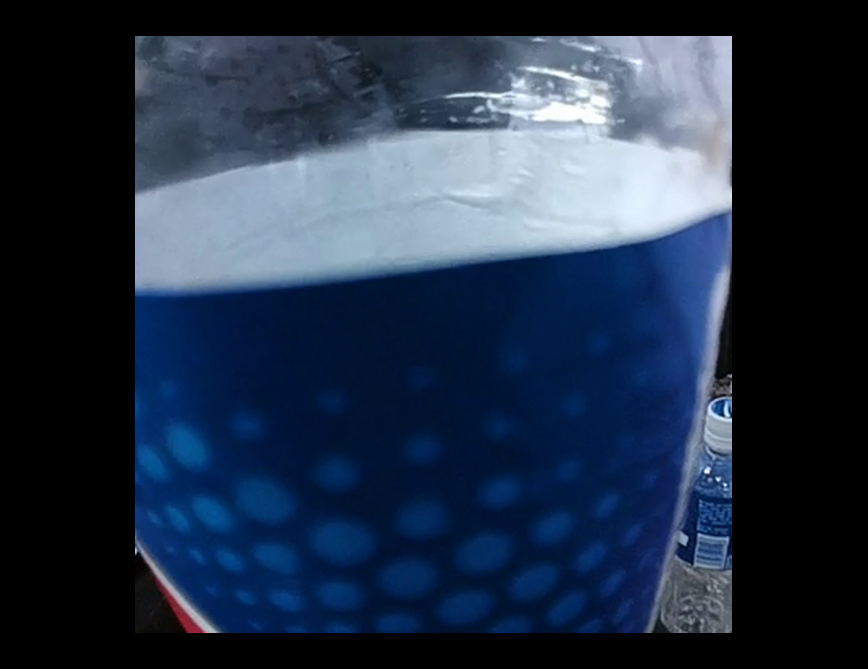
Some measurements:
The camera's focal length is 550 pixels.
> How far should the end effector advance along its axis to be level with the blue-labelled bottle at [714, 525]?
In the pointing direction, the distance still to close between the jaws and the blue-labelled bottle at [714, 525] is 15.8 centimetres.
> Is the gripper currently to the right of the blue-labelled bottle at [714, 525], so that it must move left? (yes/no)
no
